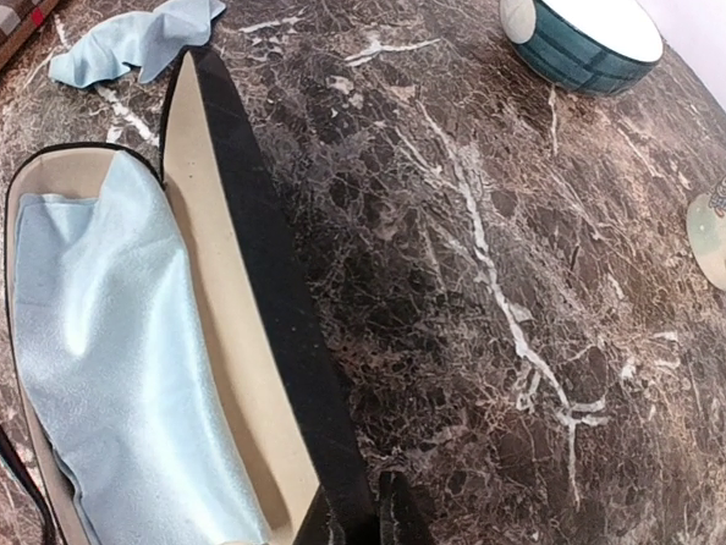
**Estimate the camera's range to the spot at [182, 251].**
I'd say 0.125 m.

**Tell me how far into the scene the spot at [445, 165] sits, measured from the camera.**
Roughly 0.213 m.

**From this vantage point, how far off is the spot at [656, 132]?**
Depth: 0.257 m.

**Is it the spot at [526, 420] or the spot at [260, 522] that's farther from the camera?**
The spot at [526, 420] is the more distant one.

